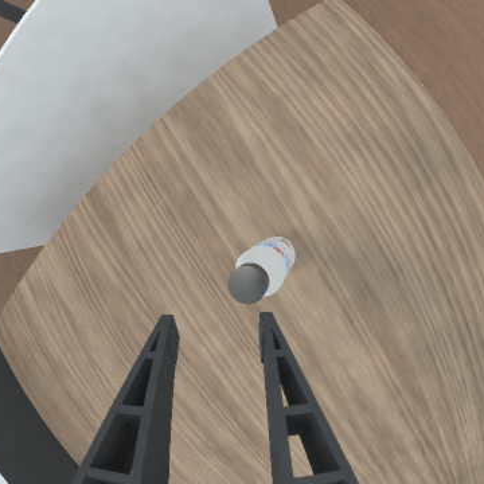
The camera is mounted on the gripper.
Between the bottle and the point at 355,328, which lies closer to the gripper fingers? The bottle.
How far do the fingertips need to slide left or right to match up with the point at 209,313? 26 mm to the left.
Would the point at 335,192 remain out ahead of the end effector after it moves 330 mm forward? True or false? False.
